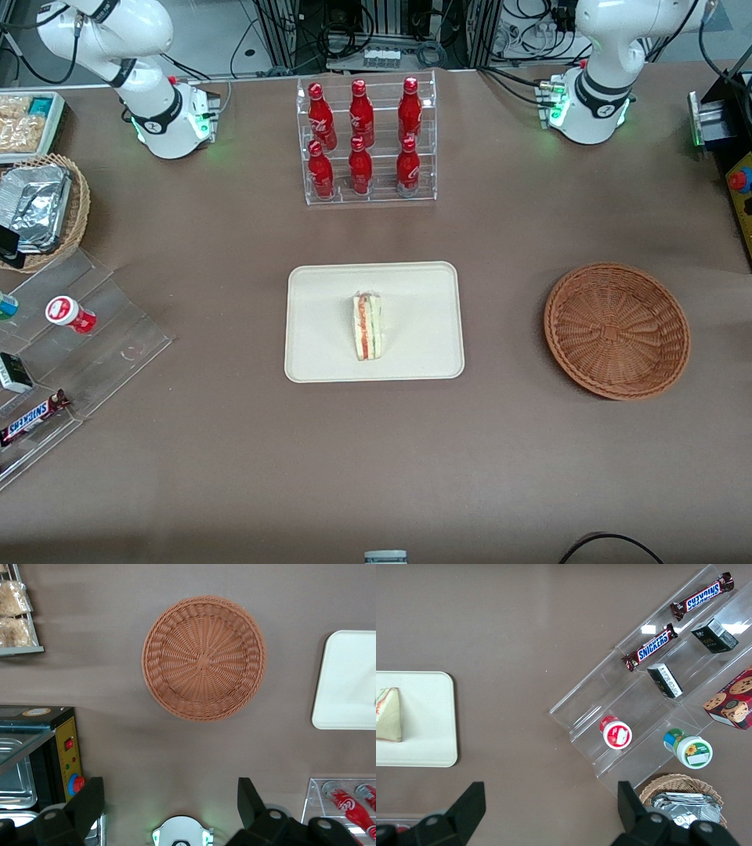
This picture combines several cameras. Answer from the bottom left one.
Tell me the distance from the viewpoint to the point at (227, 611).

The camera is 515 millimetres from the point at (227, 611).

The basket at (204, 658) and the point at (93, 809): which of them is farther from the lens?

The basket at (204, 658) is farther.

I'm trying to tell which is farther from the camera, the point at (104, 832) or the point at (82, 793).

The point at (104, 832) is the farther one.

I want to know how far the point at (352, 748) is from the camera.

Roughly 670 millimetres.

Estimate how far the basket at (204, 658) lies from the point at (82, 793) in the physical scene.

About 493 millimetres.

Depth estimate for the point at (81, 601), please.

Looks like 549 millimetres.

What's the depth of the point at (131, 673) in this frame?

It's 601 millimetres away.

